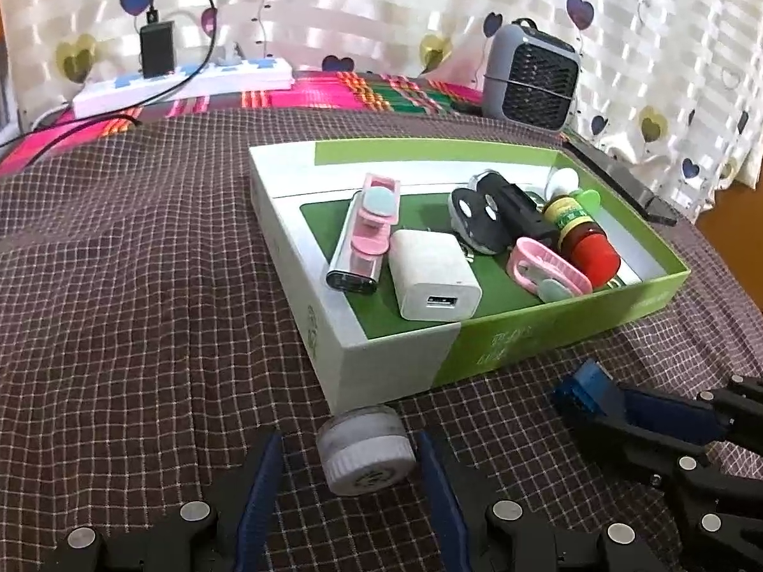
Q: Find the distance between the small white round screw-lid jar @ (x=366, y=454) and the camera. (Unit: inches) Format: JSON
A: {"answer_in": 4.0}
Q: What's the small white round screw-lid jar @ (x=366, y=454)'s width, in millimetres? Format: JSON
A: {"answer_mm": 26}
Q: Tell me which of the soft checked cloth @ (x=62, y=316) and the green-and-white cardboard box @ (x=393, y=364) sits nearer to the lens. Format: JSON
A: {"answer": "green-and-white cardboard box"}
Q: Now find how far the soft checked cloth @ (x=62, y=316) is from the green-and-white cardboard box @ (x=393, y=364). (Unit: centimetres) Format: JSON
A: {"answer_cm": 14.7}
